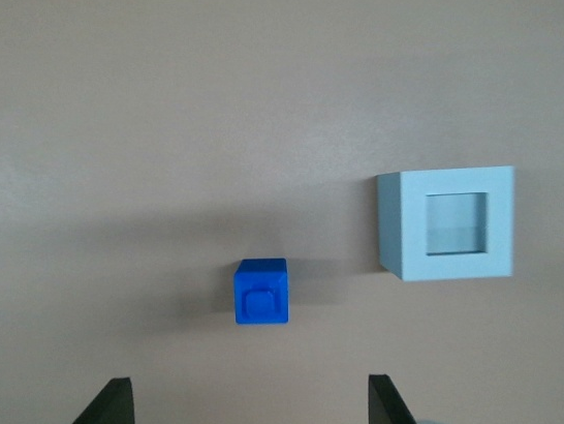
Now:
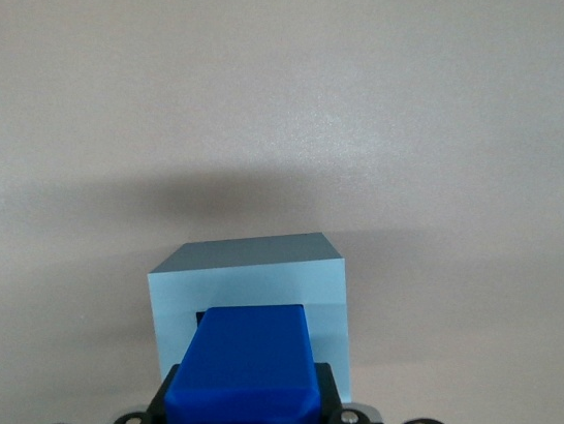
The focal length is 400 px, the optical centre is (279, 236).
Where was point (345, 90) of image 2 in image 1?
[489, 80]
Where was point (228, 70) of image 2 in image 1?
[416, 66]
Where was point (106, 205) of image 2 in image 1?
[331, 149]
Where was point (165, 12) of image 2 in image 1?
[379, 28]
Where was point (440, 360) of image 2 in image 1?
[542, 263]
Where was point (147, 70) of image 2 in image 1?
[365, 64]
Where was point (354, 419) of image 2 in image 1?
on the gripper
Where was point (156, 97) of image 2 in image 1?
[369, 81]
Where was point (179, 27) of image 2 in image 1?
[387, 38]
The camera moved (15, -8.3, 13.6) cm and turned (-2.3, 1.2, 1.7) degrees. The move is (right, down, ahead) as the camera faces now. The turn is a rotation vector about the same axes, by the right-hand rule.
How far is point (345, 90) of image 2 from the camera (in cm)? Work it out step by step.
Match in image 1: (489, 80)
Lens distortion: small
Corrected for the turn = (489, 80) rotated by (2.3, -1.2, -1.7) degrees = (477, 57)
Disparity in x = 477 - 345 = 132 px
Pixels from centre = 477 - 279 = 198 px
Depth = (focal length * move right - pixels from centre * move ahead) / disparity = (400 * 15 - 198 * 13.6) / 132 = (6000 - 2692.8) / 132 = 3307.2 / 132 = 25.1 cm
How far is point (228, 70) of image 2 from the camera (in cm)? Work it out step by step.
Match in image 1: (416, 66)
Lens distortion: small
Corrected for the turn = (416, 66) rotated by (2.3, -1.2, -1.7) degrees = (404, 44)
Disparity in x = 404 - 228 = 176 px
Pixels from centre = 404 - 279 = 125 px
Depth = (focal length * move right - pixels from centre * move ahead) / disparity = (400 * 15 - 125 * 13.6) / 176 = (6000 - 1700) / 176 = 4300 / 176 = 24.4 cm
